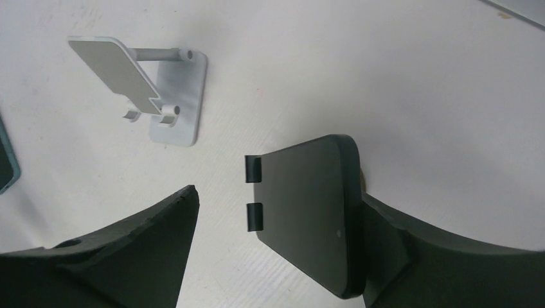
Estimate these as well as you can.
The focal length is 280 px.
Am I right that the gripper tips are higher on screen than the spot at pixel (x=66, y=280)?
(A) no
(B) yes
B
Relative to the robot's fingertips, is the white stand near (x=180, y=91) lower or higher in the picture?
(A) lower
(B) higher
B
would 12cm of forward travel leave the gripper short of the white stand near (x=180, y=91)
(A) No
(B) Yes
B
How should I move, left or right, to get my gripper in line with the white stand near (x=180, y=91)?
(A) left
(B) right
A
